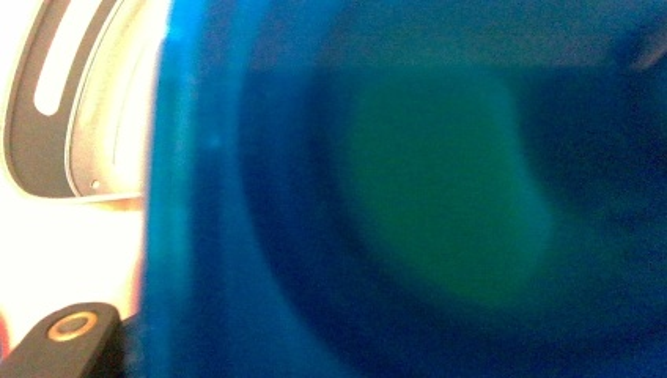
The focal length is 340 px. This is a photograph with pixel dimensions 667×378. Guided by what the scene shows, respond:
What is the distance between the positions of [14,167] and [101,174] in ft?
0.122

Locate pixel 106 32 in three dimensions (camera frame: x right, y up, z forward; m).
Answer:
(-0.131, 0.090, 0.195)

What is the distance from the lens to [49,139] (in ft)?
0.570

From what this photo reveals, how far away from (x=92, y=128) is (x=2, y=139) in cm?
4.2

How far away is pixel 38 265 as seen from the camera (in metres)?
0.179

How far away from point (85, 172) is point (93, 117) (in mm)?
31

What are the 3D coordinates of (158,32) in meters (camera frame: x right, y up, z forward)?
(-0.103, 0.092, 0.198)

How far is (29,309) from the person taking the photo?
0.176 metres

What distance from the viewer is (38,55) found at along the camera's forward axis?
0.538ft

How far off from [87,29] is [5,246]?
126mm

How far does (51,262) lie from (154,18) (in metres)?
0.147

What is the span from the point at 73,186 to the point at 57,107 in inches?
1.65

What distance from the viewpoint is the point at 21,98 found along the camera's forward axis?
15.9 cm

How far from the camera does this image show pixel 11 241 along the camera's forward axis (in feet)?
0.596

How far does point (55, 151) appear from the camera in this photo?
0.579 ft

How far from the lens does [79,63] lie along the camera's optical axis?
18.8cm

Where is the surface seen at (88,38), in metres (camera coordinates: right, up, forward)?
(-0.138, 0.085, 0.190)

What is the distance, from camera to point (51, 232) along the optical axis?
0.181 meters
